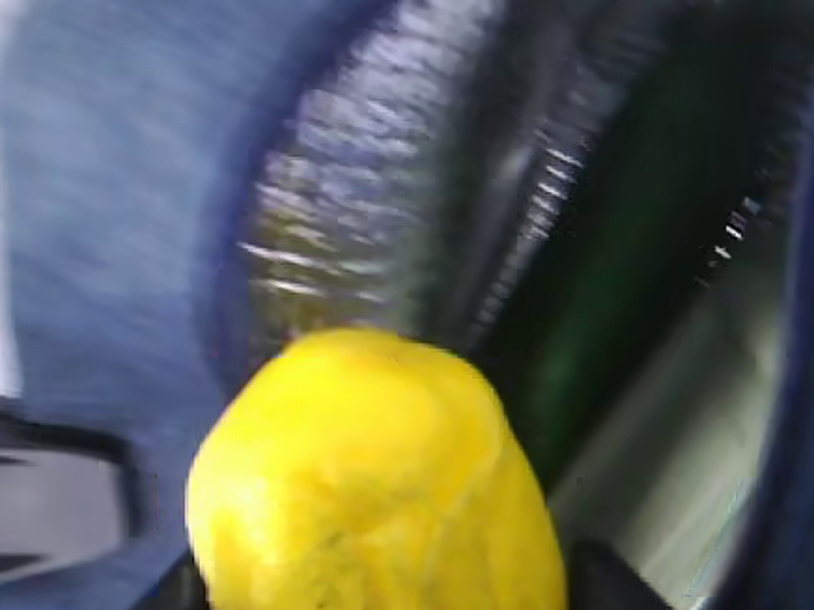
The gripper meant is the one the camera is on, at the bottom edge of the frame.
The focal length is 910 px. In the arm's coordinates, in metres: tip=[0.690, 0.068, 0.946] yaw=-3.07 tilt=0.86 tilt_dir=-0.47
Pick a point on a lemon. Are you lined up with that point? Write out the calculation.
Lemon: pixel (383, 597)
Spot straight below the gripper: (392, 606)
Error right in the image ≈ 0.014 m
Error up in the image ≈ 0.006 m
Image right, in the arm's axes = (cos(yaw), sin(yaw)) = (cos(-3.07), sin(-3.07)) = (-0.997, -0.072)
Image up, in the arm's axes = (-sin(yaw), cos(yaw)) = (0.072, -0.997)
Move = error right × image right + error up × image up = 0.014 × (-0.997, -0.072) + 0.006 × (0.072, -0.997) = (-0.014, -0.007) m
Goal = tip + move = (0.690, 0.068) + (-0.014, -0.007) = (0.676, 0.061) m
Length of the move = √((-0.014)² + (-0.007)²) = 0.016 m
Lined up (within 0.02 m)? 0.016 < 0.02, so yes
